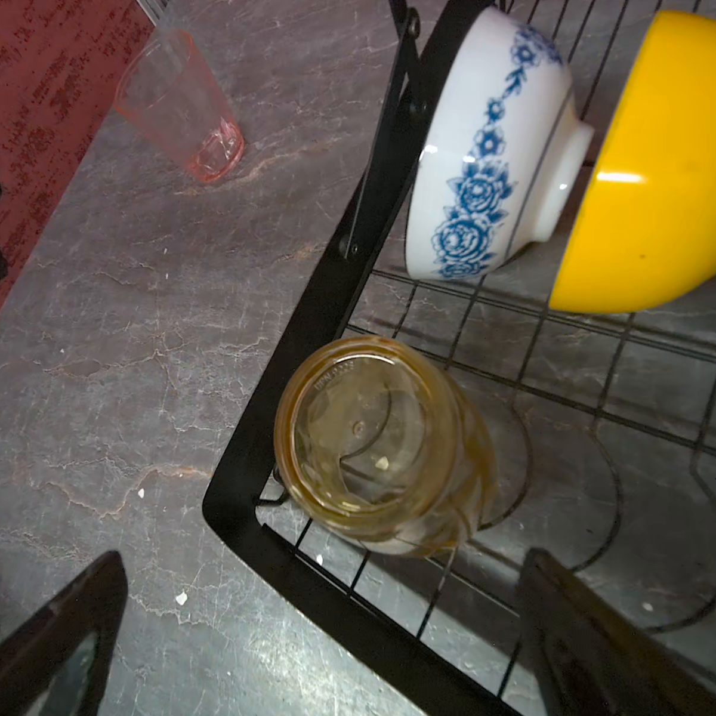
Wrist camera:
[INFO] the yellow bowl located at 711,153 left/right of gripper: right
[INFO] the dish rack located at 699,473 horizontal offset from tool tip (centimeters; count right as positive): 17.4
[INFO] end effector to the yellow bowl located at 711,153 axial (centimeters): 7.4
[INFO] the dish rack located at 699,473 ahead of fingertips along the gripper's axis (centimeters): 7.4
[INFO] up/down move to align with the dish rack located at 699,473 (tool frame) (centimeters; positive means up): -4.1
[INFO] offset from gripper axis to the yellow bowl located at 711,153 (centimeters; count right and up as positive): 12.4, 8.2
